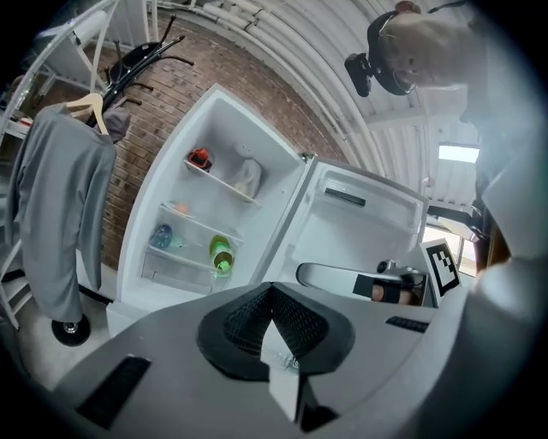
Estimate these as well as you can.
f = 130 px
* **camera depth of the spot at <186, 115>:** 28.1 cm
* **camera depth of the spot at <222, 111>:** 37.6 cm
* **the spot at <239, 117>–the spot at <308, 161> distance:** 32.1 cm
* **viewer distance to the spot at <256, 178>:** 67.5 cm
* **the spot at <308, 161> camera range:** 50.6 cm
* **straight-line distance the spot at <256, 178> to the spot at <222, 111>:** 36.0 cm
